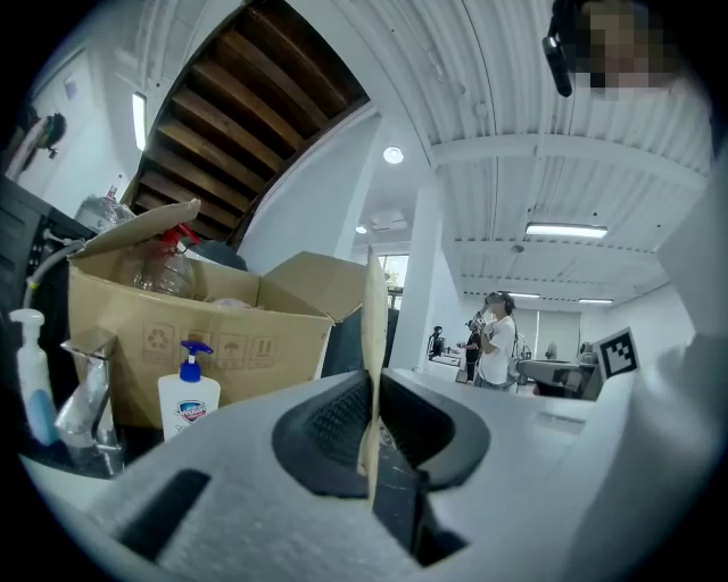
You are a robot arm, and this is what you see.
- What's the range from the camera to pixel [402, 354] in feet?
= 4.3
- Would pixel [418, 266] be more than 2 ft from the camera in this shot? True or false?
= true
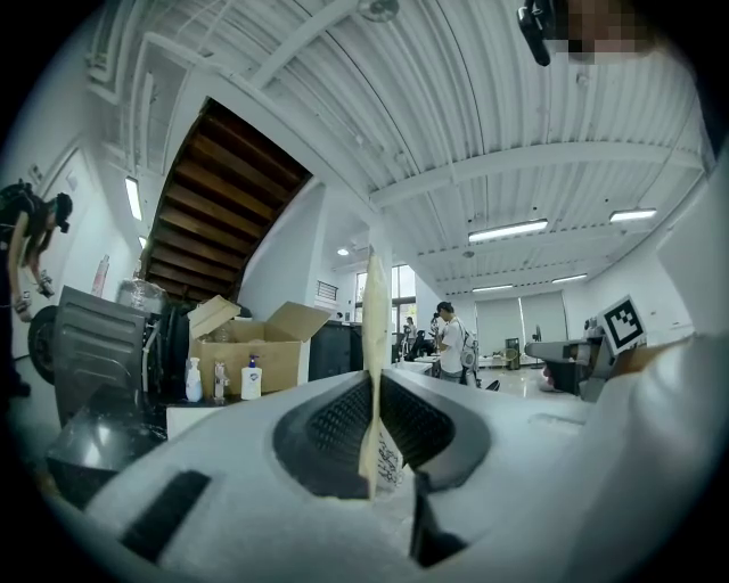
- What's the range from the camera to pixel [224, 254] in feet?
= 5.9
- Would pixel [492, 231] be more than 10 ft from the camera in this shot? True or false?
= false
